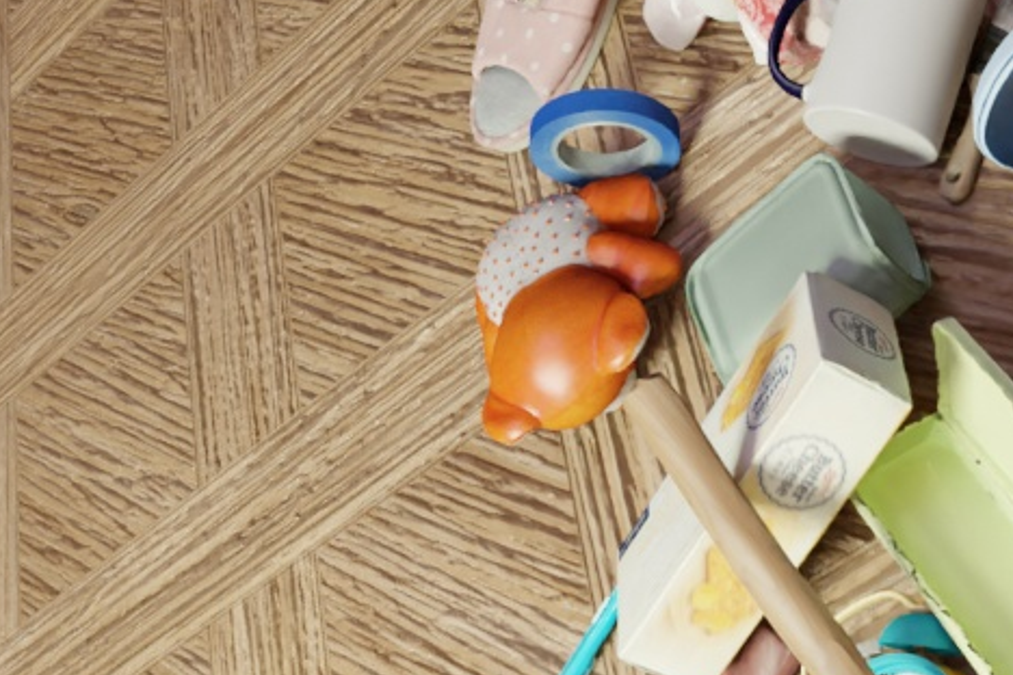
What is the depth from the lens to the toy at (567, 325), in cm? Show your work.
Opposite edges: (579, 188), (579, 426)
True span parallel to the image plane ~ 14.7 cm
Apparent span = 426 - 188 = 238 px
Focal length ~ 1990 px
Distance = focal length * true span / apparent span = 1990 * 14.7 / 238 = 122.9 cm
